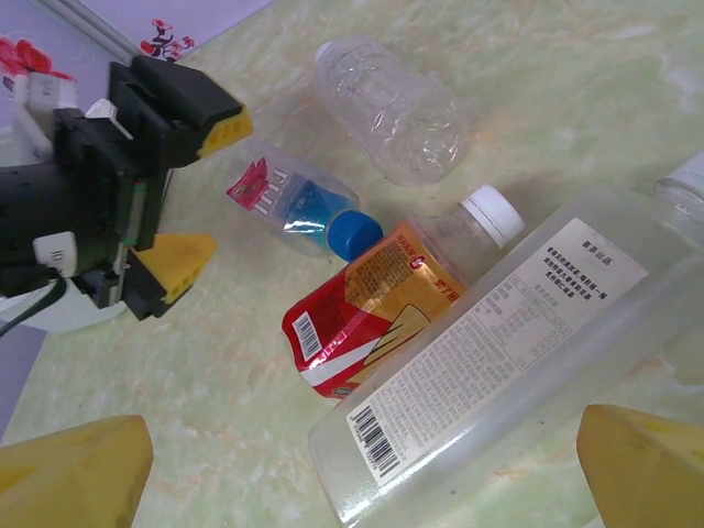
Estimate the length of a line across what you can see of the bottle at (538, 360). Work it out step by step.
Actual size ≈ 6.9 cm
Edge pixels: (479, 281), (576, 411)
Size in pixels = √((576 - 479)² + (411 - 281)²) = 162 px
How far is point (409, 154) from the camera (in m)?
0.257
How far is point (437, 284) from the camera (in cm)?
19.7
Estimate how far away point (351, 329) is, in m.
0.206
